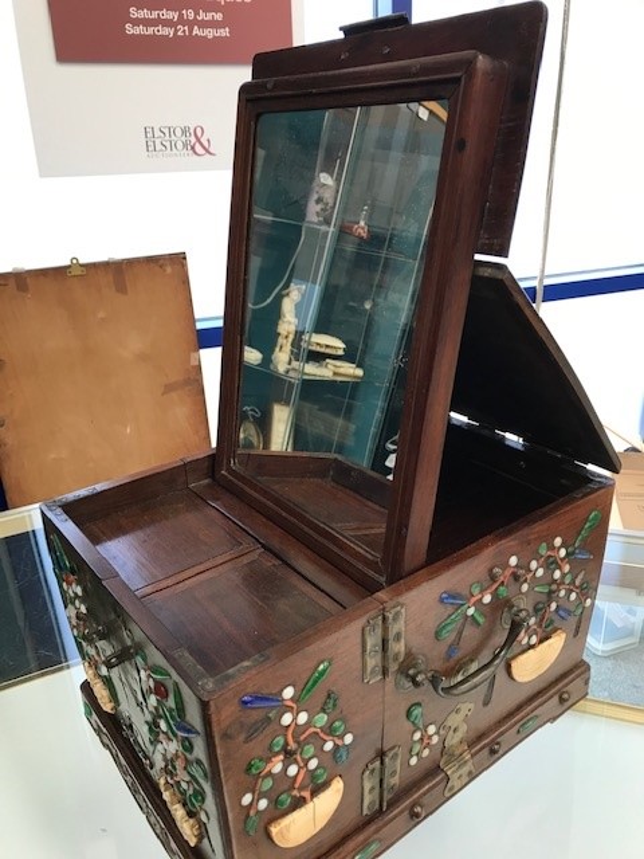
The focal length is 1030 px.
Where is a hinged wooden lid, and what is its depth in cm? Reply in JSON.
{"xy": [522, 373], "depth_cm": 70.9}
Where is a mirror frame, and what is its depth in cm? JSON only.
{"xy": [432, 305], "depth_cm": 59.8}
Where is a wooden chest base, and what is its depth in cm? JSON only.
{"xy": [379, 823], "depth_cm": 67.1}
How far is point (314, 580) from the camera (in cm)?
68.4
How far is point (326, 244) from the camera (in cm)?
72.6
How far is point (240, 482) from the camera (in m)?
0.781
